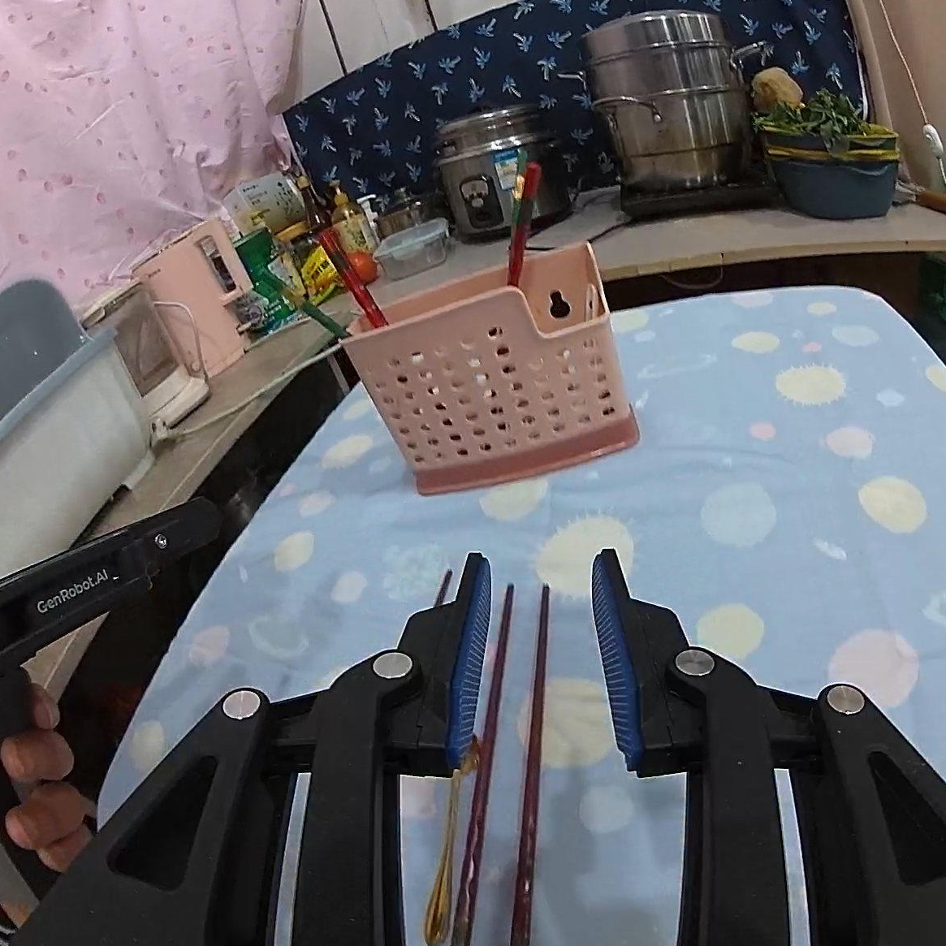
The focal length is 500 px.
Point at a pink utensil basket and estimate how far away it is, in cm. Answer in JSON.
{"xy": [489, 381], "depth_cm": 34.1}
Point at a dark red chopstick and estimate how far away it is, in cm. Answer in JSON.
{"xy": [529, 846], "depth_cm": 17.0}
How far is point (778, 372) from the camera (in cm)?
39.7
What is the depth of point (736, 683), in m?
0.070
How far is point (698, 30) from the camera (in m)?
0.565
